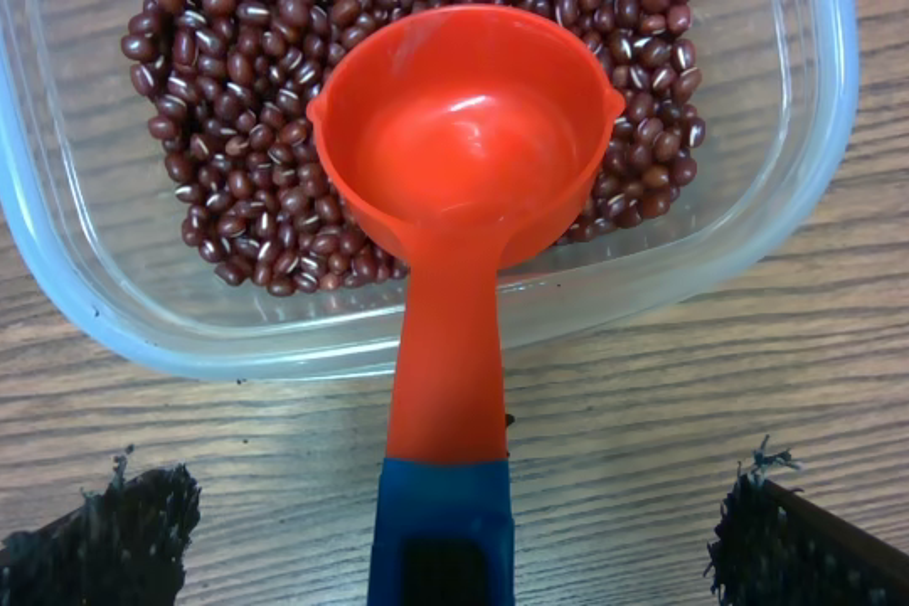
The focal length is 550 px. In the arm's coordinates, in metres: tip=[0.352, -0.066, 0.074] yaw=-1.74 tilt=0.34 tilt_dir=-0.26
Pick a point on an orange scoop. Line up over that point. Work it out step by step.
Orange scoop: at (462, 111)
Spot straight below the gripper: (462, 500)
Error right in the image ≈ 0.000 m
Error up in the image ≈ 0.076 m
Image right, in the arm's axes = (cos(yaw), sin(yaw)) = (cos(-1.74), sin(-1.74)) = (-0.168, -0.986)
Image up, in the arm's axes = (-sin(yaw), cos(yaw)) = (0.986, -0.168)
Move = error right * image right + error up * image up = 0.000 * (-0.168, -0.986) + 0.076 * (0.986, -0.168) = (0.075, -0.013) m
New position = tip + move = (0.352, -0.066) + (0.075, -0.013) = (0.427, -0.079) m
Distance to move = sqrt(0.075^2 + (-0.013)^2) = 0.076 m
Lined up to begin with (within 0.02 m)? 0.076 >= 0.02, so no
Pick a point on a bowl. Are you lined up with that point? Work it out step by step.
Bowl: at (743, 202)
Spot straight below the gripper: (462, 500)
Error right in the image ≈ 0.054 m
Error up in the image ≈ 0.053 m
Image right, in the arm's axes = (cos(yaw), sin(yaw)) = (cos(-1.74), sin(-1.74)) = (-0.168, -0.986)
Image up, in the arm's axes = (-sin(yaw), cos(yaw)) = (0.986, -0.168)
Move = error right * image right + error up * image up = 0.054 * (-0.168, -0.986) + 0.053 * (0.986, -0.168) = (0.043, -0.062) m
New position = tip + move = (0.352, -0.066) + (0.043, -0.062) = (0.395, -0.128) m
Distance to move = sqrt(0.043^2 + (-0.062)^2) = 0.075 m
Lined up (within 0.02 m)? 0.075 >= 0.02, so no
